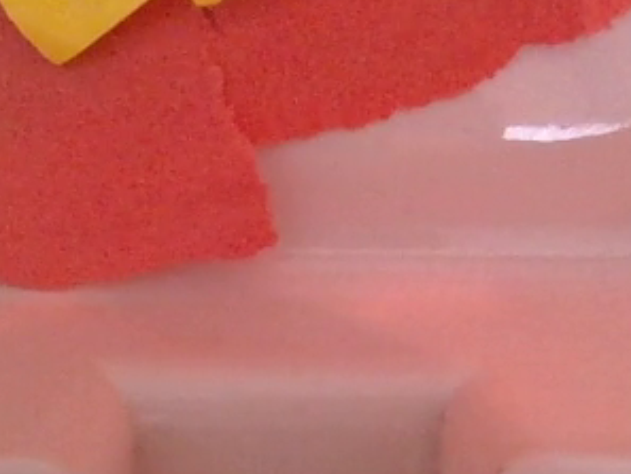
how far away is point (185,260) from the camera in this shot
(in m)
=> 0.073 metres.
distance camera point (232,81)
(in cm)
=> 7.2 centimetres.
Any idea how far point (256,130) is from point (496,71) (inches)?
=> 0.8 inches.
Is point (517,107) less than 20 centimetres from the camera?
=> Yes.
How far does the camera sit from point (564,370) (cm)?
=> 6.2 centimetres.
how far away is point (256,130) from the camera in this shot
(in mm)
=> 74 millimetres.
